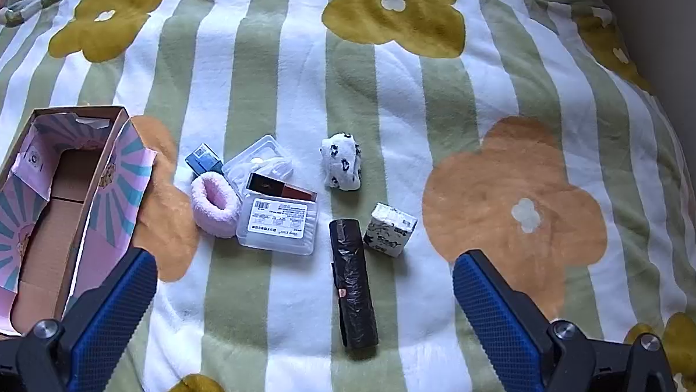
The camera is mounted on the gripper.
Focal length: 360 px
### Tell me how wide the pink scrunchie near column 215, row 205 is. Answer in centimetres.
5.6 centimetres.

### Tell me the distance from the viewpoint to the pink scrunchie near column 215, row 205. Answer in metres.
0.407 metres.

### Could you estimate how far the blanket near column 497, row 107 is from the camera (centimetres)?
44.2 centimetres.

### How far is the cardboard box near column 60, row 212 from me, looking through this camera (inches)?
16.6 inches.

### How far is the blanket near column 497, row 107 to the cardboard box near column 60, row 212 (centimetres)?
63.9 centimetres.

